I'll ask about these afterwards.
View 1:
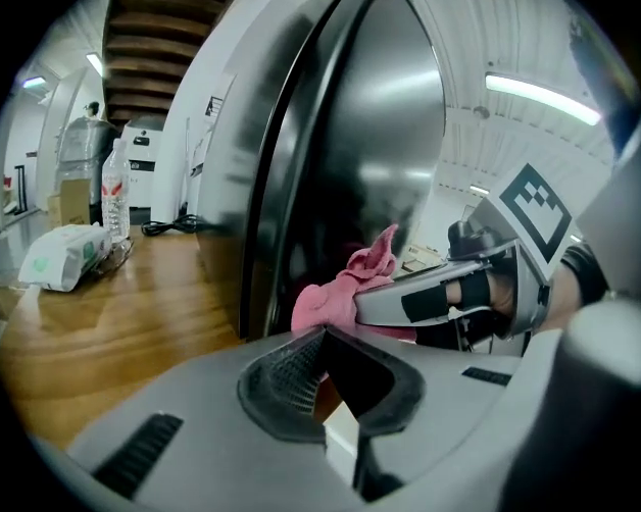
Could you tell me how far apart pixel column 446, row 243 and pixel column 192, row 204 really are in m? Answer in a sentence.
Pixel column 192, row 204 lies at a distance from pixel column 446, row 243 of about 5.8 m.

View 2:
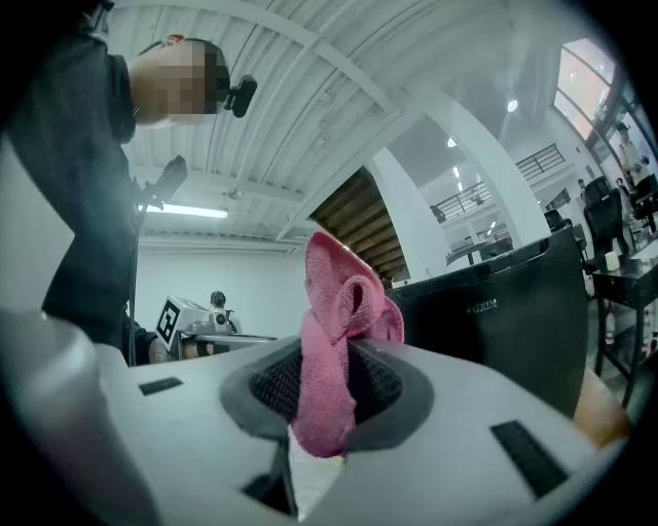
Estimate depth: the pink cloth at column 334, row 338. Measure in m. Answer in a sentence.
The picture puts the pink cloth at column 334, row 338 at a depth of 0.1 m.

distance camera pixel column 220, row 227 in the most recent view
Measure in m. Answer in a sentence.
In camera coordinates, pixel column 220, row 227 in the most recent view has a depth of 2.6 m.

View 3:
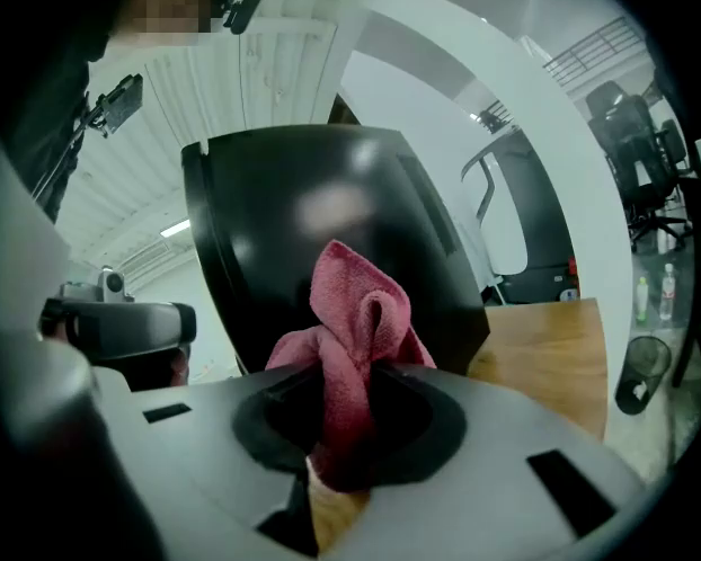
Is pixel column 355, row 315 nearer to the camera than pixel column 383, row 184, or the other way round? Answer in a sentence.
From the camera's viewpoint, the closer of pixel column 383, row 184 and pixel column 355, row 315 is pixel column 355, row 315.

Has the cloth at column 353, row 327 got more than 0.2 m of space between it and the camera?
No.

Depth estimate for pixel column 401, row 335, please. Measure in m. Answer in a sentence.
From the look of it, pixel column 401, row 335 is 0.1 m from the camera.

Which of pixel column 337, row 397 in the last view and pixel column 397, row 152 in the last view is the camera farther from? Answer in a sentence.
Of pixel column 337, row 397 in the last view and pixel column 397, row 152 in the last view, the one with the larger depth is pixel column 397, row 152 in the last view.

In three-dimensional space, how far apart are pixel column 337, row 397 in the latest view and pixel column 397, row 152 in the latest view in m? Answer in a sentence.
A straight line from pixel column 337, row 397 in the latest view to pixel column 397, row 152 in the latest view would be 0.4 m long.

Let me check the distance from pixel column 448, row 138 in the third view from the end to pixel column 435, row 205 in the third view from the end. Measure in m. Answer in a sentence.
The real-world distance between pixel column 448, row 138 in the third view from the end and pixel column 435, row 205 in the third view from the end is approximately 2.8 m.

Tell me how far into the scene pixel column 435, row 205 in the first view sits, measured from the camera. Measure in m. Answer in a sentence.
Pixel column 435, row 205 in the first view lies at roughly 4.3 m from the camera.

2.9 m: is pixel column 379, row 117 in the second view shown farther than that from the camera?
No.

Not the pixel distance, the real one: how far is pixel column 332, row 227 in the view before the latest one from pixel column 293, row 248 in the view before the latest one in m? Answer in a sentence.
Measured point to point, pixel column 332, row 227 in the view before the latest one and pixel column 293, row 248 in the view before the latest one are 1.1 m apart.

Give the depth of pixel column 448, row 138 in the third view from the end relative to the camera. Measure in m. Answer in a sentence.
Along the camera's viewing axis, pixel column 448, row 138 in the third view from the end is 1.9 m out.

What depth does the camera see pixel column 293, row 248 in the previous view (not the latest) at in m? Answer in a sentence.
The depth of pixel column 293, row 248 in the previous view (not the latest) is 3.5 m.

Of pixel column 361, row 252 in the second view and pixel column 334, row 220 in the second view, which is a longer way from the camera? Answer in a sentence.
Between pixel column 361, row 252 in the second view and pixel column 334, row 220 in the second view, the object deeper in the scene is pixel column 361, row 252 in the second view.

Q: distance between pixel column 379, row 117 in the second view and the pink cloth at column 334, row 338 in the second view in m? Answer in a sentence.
Measured in 3D, the distance from pixel column 379, row 117 in the second view to the pink cloth at column 334, row 338 in the second view is 2.0 m.

